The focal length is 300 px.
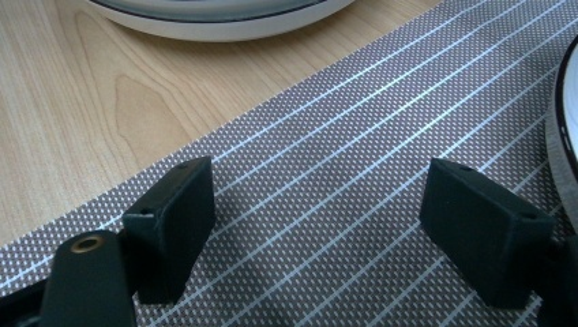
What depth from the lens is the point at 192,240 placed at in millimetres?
75

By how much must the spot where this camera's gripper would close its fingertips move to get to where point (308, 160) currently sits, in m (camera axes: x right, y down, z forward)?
(-0.001, -0.010, 0.002)

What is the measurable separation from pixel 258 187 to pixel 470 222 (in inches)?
2.65

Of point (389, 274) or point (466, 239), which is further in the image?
point (389, 274)

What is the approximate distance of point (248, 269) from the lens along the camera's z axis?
0.096m

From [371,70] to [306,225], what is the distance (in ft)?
0.264

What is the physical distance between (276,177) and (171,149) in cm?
4.4

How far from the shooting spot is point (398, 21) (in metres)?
0.154

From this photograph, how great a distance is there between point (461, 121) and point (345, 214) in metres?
0.066

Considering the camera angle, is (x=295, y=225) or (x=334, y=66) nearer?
(x=295, y=225)

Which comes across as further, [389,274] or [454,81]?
[454,81]

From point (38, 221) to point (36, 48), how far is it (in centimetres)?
9.6

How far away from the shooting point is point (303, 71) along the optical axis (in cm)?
13.8

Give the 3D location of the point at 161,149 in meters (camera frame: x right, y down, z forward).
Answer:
(-0.050, -0.006, 0.118)

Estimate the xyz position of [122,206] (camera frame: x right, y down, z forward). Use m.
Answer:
(-0.060, 0.015, 0.106)

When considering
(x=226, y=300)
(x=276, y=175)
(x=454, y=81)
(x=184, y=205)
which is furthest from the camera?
(x=454, y=81)

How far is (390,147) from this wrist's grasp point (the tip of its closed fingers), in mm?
35

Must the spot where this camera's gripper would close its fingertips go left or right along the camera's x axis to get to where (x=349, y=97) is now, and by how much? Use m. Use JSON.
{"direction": "right", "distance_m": 0.018}

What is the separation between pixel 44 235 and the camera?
4.00 inches

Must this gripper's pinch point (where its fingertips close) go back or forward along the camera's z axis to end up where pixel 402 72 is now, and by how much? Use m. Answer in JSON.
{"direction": "forward", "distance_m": 0.024}

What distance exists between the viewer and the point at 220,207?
4.16 inches

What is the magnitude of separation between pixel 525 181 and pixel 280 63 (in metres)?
0.112

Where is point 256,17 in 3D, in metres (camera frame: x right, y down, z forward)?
(-0.011, -0.055, 0.109)

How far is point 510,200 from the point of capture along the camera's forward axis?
0.065m

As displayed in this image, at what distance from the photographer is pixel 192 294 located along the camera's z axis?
0.302ft

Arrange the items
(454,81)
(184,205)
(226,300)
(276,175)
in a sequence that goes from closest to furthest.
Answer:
(184,205) → (226,300) → (276,175) → (454,81)

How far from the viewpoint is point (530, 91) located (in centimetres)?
13.1
